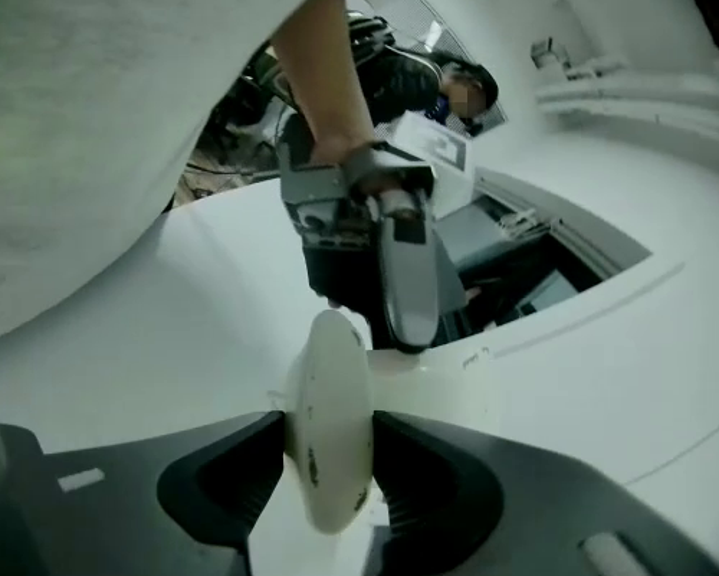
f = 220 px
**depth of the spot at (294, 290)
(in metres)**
0.373 m

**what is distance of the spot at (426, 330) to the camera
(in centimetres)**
11.7 cm

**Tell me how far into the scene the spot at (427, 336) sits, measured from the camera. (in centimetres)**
11.7 cm

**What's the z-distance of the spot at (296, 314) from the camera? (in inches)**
13.9 in

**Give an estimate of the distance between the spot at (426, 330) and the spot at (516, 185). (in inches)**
74.3 in

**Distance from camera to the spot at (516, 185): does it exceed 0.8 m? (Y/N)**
Y

